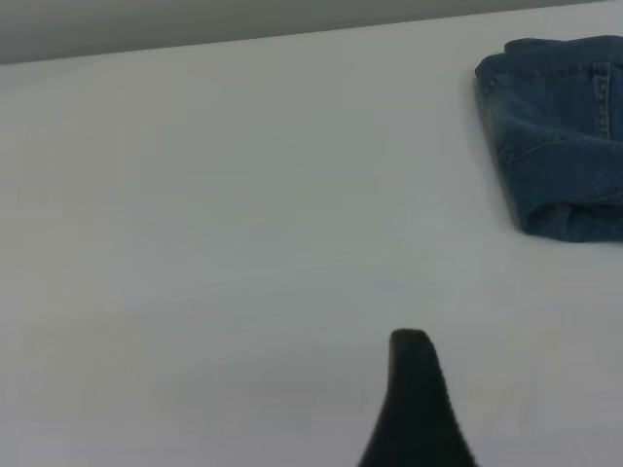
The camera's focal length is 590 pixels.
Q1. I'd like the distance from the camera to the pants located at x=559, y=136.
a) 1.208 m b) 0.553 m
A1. b)

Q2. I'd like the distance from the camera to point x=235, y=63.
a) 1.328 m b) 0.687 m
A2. b)

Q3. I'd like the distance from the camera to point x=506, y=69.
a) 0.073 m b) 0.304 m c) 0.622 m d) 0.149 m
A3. c)

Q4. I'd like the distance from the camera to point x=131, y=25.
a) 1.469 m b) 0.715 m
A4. b)

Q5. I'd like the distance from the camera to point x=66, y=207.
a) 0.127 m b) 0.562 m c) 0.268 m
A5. b)

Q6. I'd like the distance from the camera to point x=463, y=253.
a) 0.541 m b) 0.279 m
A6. a)

